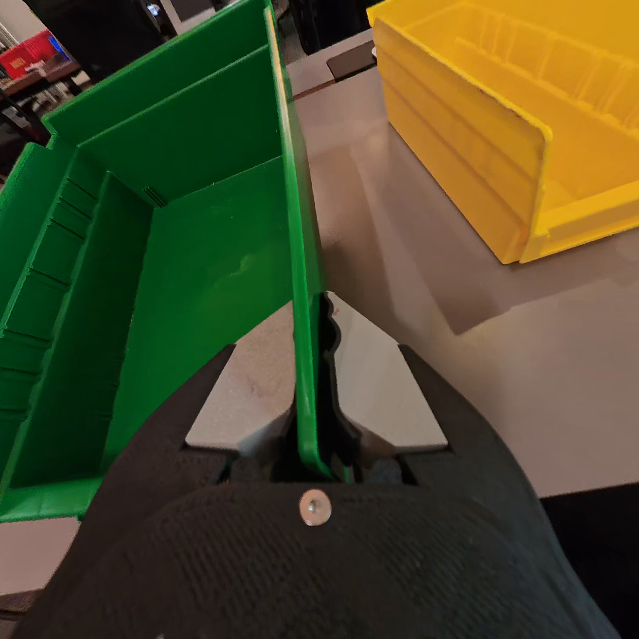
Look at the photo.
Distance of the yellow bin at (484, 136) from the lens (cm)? around 16.5 cm
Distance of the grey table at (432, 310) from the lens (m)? around 0.205 m
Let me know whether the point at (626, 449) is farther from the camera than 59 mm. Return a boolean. true
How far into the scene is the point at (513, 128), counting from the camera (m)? around 0.139 m
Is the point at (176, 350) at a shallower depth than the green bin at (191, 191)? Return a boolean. true
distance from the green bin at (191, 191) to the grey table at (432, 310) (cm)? around 26.9 cm
